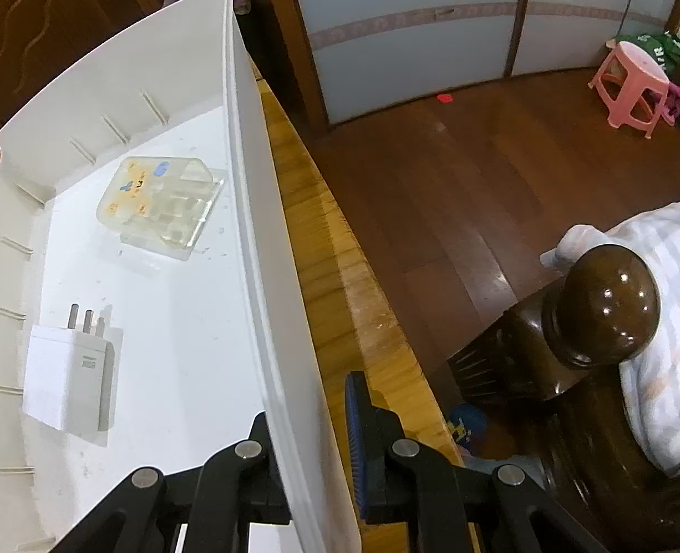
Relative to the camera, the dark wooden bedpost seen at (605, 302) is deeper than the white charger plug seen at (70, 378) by 101 millimetres.
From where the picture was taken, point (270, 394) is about 58 millimetres away.
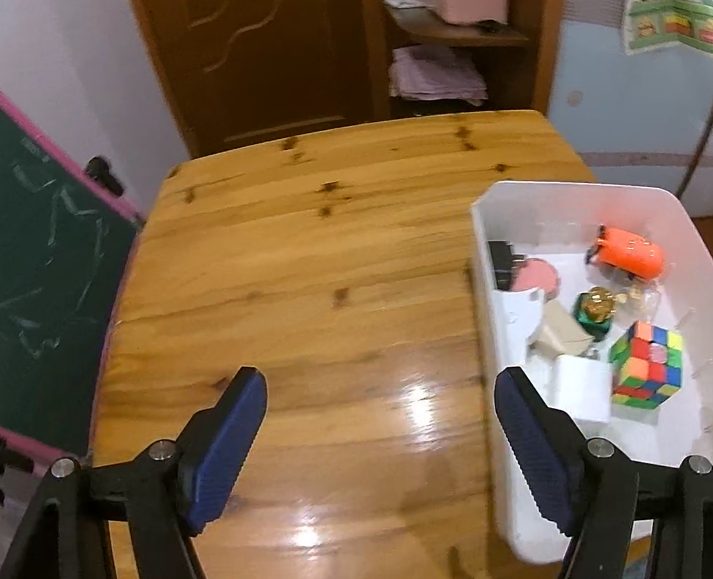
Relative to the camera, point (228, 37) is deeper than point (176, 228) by 634 millimetres.
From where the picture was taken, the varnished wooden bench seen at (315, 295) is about 382 millimetres away.
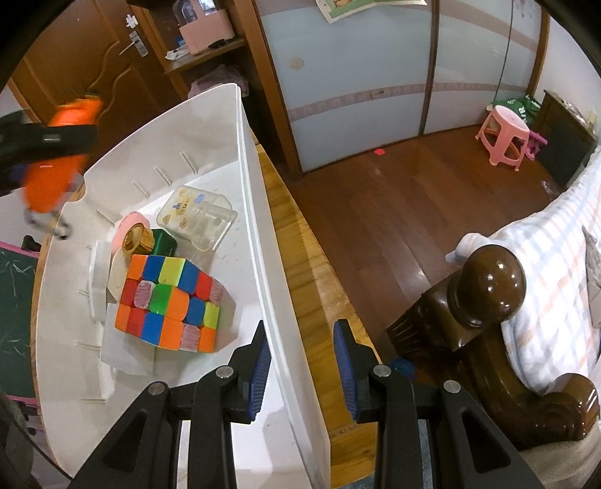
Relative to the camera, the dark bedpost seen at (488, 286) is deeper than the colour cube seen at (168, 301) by 112 millimetres.
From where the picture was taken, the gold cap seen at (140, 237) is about 162 millimetres away.
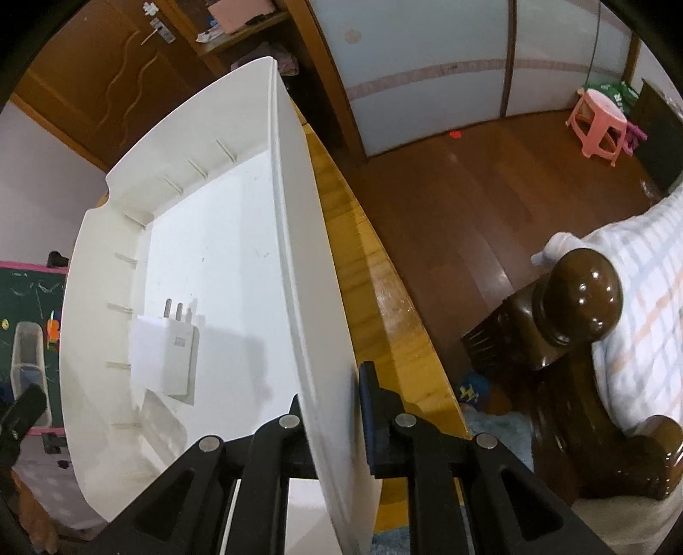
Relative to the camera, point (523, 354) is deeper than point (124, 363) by 127 millimetres.
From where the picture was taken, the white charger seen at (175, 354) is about 158 millimetres away.
